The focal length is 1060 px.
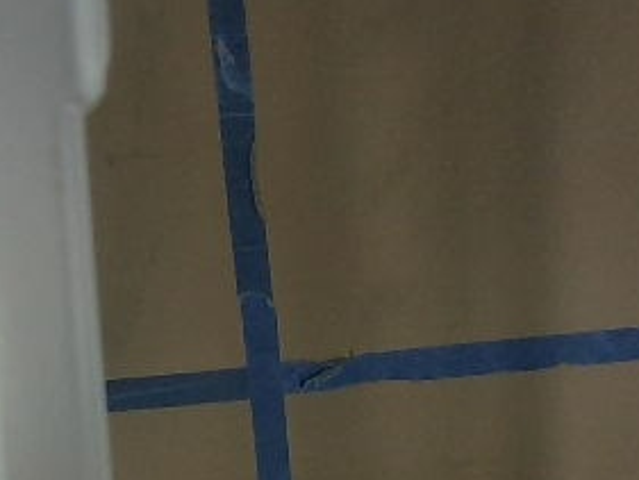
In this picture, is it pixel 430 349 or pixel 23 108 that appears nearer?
pixel 23 108

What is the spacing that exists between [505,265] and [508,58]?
0.06 m

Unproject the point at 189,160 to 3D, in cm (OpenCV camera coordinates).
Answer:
(-3.6, -2.2, 29.5)

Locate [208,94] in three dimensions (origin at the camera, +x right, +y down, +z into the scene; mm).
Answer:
(-31, -40, 292)

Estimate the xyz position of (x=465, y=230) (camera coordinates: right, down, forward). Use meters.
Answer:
(0.041, -0.002, 0.306)

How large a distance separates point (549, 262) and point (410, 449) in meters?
0.07

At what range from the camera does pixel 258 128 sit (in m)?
0.29

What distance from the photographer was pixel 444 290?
308 millimetres

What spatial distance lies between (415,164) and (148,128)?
0.07m

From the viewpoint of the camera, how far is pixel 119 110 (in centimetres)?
29.0

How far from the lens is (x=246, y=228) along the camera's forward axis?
11.78 inches

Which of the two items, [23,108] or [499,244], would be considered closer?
[23,108]

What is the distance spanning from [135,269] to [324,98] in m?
0.07

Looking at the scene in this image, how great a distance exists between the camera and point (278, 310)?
304 mm

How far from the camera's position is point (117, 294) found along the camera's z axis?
298mm

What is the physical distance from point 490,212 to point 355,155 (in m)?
0.04

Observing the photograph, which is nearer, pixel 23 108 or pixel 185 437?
pixel 23 108

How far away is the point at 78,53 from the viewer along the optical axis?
286 millimetres

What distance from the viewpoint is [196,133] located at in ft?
0.96

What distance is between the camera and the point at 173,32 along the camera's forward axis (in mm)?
289
